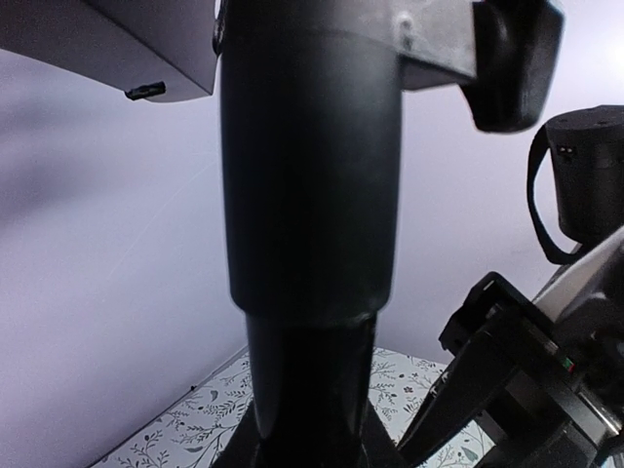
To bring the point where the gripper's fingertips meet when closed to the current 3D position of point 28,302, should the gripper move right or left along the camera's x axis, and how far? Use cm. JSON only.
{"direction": "left", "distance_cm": 30.4}

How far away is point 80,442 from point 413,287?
633 millimetres

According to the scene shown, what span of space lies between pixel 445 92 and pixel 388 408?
54.6 centimetres

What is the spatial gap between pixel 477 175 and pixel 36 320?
681 mm

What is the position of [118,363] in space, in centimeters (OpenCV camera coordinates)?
(-26.3, 18.4, 38.1)

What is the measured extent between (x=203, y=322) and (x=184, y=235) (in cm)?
16.2

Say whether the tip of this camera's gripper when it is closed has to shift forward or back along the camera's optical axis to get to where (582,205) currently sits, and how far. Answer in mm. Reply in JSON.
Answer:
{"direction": "forward", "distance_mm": 27}

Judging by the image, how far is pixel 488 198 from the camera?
0.53 meters

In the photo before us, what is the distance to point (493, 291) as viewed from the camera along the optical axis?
0.12m

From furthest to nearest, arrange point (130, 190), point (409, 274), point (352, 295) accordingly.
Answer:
point (409, 274), point (130, 190), point (352, 295)

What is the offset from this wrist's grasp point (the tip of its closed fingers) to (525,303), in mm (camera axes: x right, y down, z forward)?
(85, -22, 17)

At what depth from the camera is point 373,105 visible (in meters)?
0.04

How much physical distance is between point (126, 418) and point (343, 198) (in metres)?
0.53

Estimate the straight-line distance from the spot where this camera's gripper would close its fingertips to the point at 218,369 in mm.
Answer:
551

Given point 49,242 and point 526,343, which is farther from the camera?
point 49,242

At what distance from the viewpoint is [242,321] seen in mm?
638

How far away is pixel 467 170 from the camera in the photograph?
53.7cm

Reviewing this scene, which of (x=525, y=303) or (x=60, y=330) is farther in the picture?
(x=60, y=330)

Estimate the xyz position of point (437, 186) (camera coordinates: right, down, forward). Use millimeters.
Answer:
(232, -78, 568)

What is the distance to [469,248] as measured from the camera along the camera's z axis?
566 mm

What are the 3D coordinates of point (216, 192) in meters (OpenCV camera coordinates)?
(-0.150, -0.060, 0.526)

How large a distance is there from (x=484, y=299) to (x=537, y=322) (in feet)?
0.08

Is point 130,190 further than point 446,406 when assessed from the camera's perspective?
Yes

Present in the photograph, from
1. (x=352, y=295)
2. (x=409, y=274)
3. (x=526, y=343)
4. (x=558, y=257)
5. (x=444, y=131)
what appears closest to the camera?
(x=352, y=295)

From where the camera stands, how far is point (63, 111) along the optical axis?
276mm

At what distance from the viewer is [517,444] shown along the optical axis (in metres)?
0.09

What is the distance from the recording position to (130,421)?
39.6 cm
